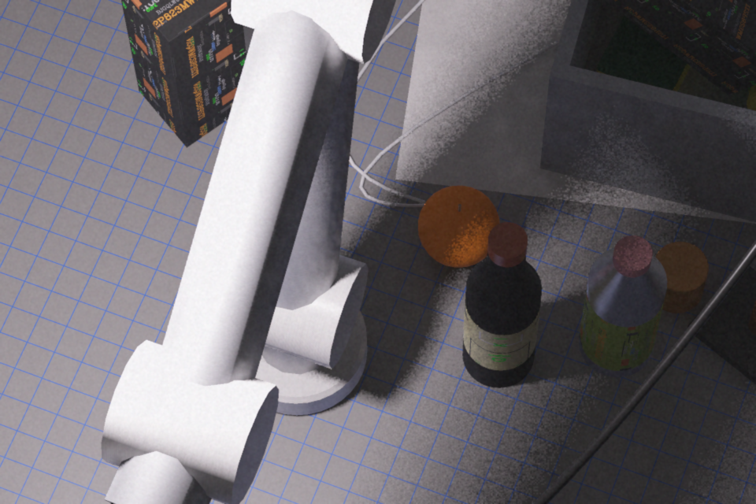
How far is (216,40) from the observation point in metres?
2.198

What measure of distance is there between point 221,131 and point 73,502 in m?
0.355

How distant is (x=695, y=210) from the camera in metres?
2.290

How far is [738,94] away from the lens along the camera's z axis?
2.332 m

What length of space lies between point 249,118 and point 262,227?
0.075 metres

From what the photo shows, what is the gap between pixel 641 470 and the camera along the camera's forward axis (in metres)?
2.196

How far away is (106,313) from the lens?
225.7 centimetres

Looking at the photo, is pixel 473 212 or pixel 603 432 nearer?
pixel 603 432

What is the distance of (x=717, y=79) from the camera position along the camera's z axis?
223.0 cm

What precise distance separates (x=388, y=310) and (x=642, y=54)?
31.3 centimetres

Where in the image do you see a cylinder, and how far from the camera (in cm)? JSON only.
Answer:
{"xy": [683, 276], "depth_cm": 221.5}

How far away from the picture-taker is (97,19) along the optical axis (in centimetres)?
237.2

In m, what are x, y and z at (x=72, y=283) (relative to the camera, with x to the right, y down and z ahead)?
(-0.258, 0.026, 2.269)

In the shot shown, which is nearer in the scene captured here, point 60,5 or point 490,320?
point 490,320

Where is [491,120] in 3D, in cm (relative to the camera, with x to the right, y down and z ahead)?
(9.8, -11.3, 232.7)

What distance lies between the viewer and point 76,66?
2.353 meters

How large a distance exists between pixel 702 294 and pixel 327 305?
34.7 cm

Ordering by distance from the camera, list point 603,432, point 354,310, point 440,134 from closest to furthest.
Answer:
point 603,432, point 354,310, point 440,134
